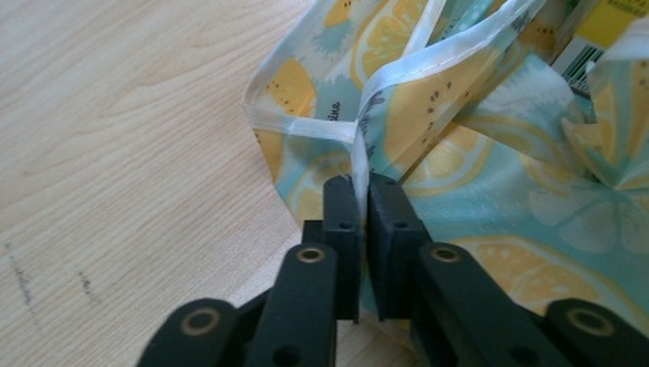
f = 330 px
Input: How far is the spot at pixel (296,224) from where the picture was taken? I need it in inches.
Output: Roughly 4.6 inches from the viewpoint.
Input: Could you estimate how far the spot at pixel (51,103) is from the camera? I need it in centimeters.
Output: 15.7 centimeters.
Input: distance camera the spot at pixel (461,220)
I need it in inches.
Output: Roughly 4.0 inches from the viewpoint.
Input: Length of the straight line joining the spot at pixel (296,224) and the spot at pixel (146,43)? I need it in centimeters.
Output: Approximately 12.3 centimeters.
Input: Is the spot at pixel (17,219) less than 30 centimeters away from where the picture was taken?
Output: yes
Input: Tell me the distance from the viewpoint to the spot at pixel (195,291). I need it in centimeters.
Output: 11.8 centimeters.
